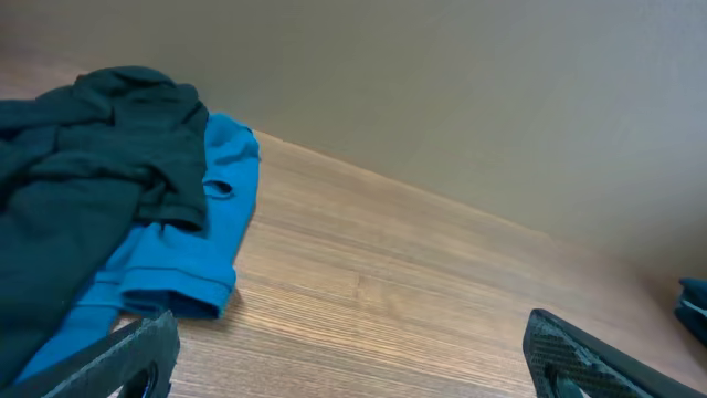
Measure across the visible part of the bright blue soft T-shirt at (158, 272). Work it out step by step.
Actual size ≈ 9.9 cm
Edges: (121, 245), (217, 316)
Size in the image = sqrt((217 - 121)^2 + (316 - 245)^2) = 119 px
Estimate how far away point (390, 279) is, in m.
0.403
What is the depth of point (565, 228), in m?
0.699
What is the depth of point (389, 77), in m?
0.550
